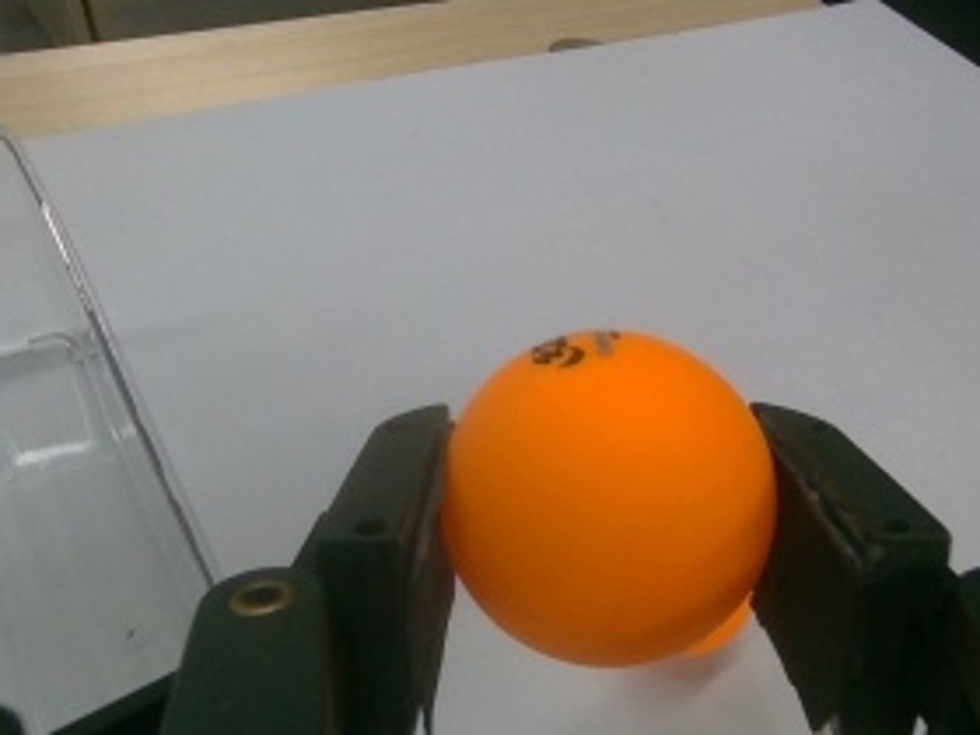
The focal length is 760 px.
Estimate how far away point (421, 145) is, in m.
0.34
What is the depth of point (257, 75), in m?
0.39
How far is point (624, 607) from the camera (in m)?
0.07
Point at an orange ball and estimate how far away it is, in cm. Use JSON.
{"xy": [610, 495], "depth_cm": 6.7}
